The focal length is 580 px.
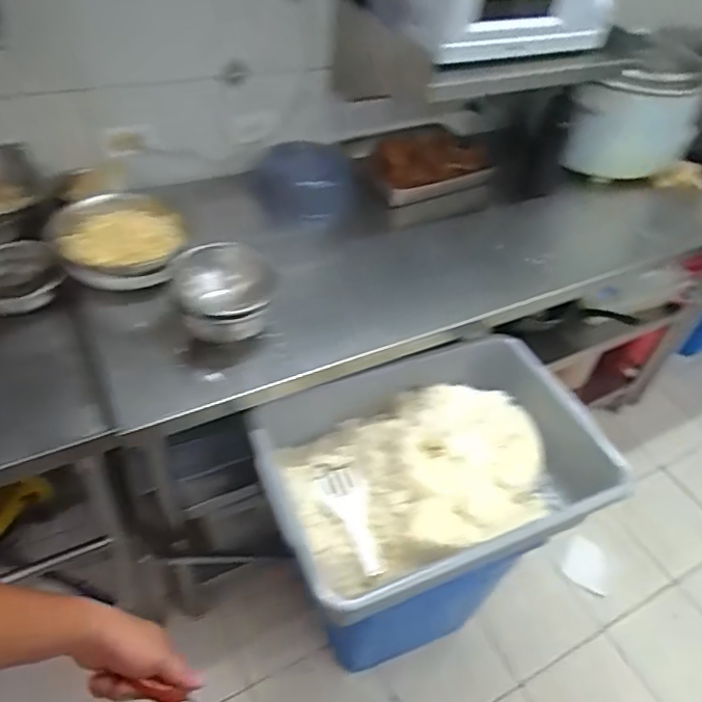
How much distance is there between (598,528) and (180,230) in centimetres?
149.8

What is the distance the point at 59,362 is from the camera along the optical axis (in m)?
1.065

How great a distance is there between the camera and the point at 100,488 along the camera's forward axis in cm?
120.0

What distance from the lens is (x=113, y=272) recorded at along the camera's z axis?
3.553 ft

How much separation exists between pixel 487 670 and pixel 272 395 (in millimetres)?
975

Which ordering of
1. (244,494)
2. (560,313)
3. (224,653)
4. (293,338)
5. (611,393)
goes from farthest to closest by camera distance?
(611,393) > (560,313) > (224,653) > (244,494) > (293,338)

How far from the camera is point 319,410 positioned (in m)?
1.152

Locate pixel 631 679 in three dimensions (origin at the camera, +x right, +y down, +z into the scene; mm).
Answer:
(744, 870, 1536)

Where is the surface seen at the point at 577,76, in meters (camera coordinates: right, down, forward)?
(0.527, -0.638, 1.348)

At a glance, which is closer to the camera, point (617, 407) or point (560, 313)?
point (560, 313)

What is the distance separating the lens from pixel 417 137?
5.371 ft

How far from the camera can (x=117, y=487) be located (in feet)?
3.892

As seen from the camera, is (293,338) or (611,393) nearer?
(293,338)

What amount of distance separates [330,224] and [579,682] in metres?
1.340

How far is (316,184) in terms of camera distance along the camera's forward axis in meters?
1.365

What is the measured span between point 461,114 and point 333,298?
0.811 m

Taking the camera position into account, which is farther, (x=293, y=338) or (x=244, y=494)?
(x=244, y=494)

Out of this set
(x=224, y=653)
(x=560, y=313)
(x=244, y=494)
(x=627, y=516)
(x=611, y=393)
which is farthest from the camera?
(x=611, y=393)

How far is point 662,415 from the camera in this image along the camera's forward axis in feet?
7.028

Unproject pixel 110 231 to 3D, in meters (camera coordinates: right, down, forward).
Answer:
(-0.481, -0.240, 1.161)

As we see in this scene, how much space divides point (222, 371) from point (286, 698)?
0.914m

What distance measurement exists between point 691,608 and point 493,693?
26.87 inches

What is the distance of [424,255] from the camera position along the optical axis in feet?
4.386
